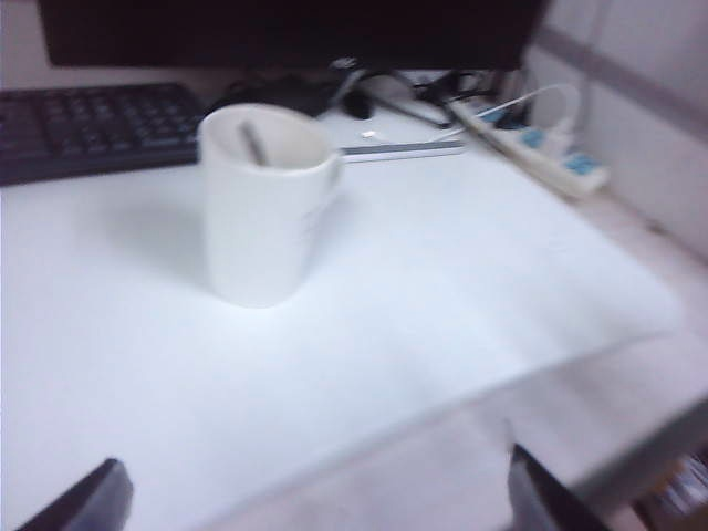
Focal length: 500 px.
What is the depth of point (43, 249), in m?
0.369
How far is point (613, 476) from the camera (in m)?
0.338
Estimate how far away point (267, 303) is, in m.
0.372
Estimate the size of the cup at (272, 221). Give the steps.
Actual size ≈ 14.1 cm
Opposite edges: (268, 105), (276, 303)
Size in pixels = √((276 - 268)² + (303 - 105)²) = 198 px
